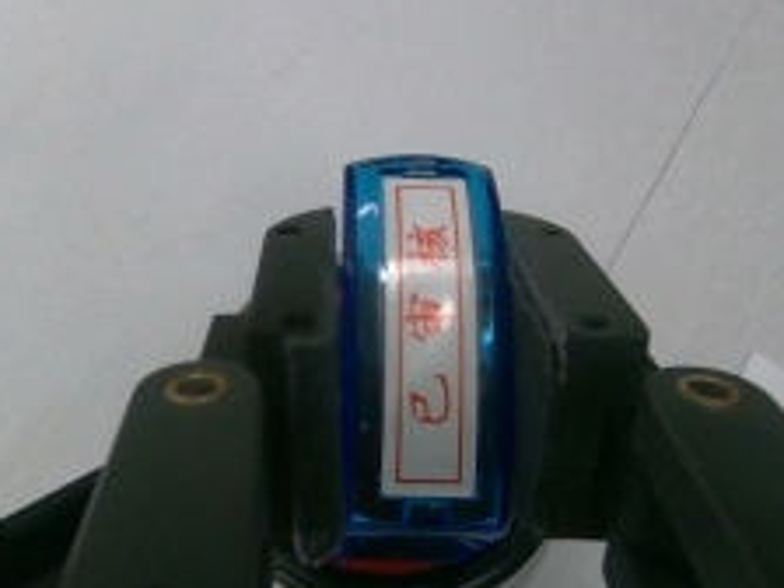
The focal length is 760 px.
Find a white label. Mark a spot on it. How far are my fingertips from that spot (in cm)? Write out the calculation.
Where the fingertips would meet: pixel (393, 317), depth ≈ 10.8 cm
White label: pixel (428, 323), depth ≈ 9.8 cm
Ahead = object depth - fingertip depth = 9.8 - 10.8 = -1.0 cm
Right of the fingertips ≈ 0.4 cm
Down from the fingertips ≈ 0.1 cm
Straight-line distance = √(ahead² + right² + down²) = √((-1.0)² + 0.4² + 0.1²) = 1.1 cm
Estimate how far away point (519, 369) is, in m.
0.097
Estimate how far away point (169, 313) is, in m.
0.158
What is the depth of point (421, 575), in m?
0.130
